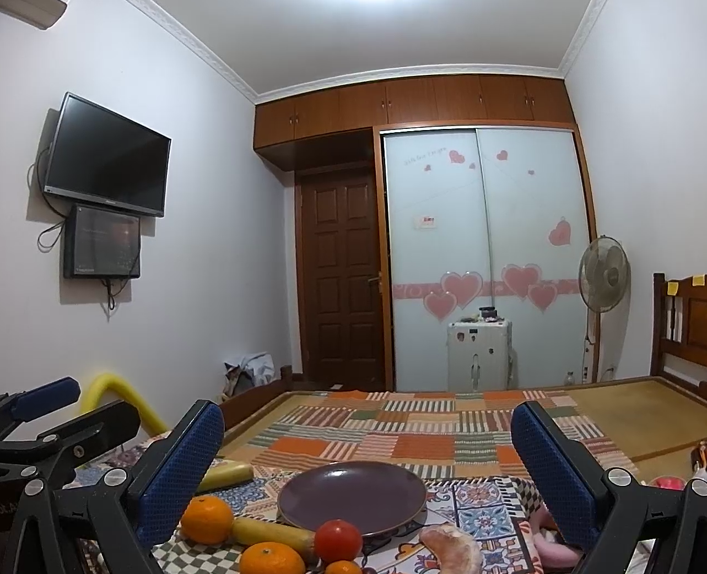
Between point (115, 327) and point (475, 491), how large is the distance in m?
1.54

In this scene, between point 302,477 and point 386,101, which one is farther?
point 386,101

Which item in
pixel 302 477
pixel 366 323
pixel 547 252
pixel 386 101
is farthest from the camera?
pixel 366 323

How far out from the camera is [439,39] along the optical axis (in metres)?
1.88

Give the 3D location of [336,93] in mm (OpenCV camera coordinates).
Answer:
(-145, -1562, 2439)

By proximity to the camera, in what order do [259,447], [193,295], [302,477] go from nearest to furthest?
1. [302,477]
2. [259,447]
3. [193,295]

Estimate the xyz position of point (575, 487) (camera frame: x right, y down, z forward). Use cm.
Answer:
(5.7, 5.1, 6.3)

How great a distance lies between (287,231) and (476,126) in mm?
1952

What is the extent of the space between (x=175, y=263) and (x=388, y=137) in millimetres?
1725

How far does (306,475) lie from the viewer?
0.45m

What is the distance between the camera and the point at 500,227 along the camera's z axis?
218.1cm

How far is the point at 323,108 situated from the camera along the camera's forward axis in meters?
2.46

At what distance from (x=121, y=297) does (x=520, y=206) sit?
2460 millimetres

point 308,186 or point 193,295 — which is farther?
point 308,186

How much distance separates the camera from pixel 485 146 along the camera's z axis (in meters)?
2.20

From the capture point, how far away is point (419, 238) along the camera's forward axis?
92.15 inches

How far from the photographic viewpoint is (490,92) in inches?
84.89

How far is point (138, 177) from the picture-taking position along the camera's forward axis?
1.33 metres

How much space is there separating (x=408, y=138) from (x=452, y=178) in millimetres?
456

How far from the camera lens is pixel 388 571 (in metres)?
0.26

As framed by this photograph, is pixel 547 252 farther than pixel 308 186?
No

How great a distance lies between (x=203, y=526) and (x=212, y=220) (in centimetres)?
208.8

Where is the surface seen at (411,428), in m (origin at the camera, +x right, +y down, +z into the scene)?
(0.201, 0.487, 1.097)
